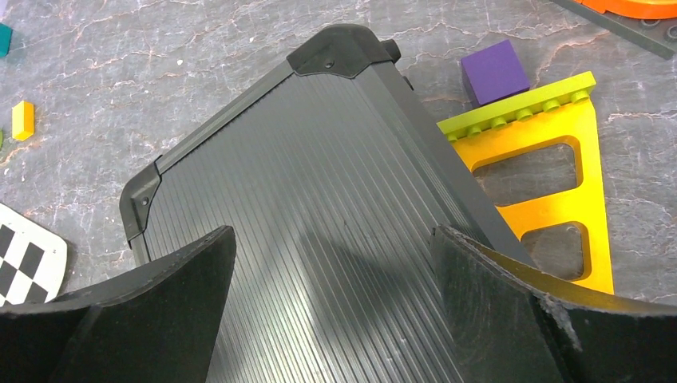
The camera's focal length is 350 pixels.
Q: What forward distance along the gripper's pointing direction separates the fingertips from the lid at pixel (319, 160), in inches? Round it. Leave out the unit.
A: 2
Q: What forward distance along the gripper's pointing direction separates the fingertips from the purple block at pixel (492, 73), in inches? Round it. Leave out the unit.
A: 5
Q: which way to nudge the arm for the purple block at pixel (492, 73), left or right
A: right
